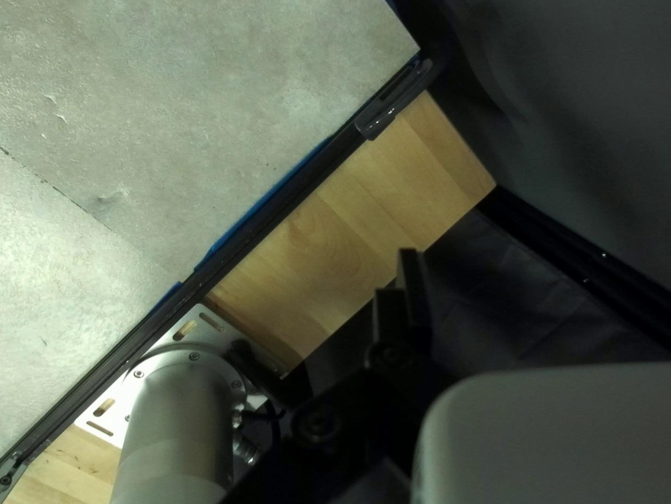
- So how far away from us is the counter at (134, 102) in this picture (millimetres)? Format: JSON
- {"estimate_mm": 410}
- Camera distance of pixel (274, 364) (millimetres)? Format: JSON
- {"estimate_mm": 539}
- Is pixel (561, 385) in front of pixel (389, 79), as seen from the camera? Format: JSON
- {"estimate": true}
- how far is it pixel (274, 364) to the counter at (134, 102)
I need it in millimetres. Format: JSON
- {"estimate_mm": 291}
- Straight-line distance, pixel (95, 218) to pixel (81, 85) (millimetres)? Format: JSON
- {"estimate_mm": 111}
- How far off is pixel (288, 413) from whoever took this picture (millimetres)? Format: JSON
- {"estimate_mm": 521}
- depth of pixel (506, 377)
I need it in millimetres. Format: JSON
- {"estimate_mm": 80}
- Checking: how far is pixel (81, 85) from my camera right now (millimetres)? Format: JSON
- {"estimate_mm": 397}
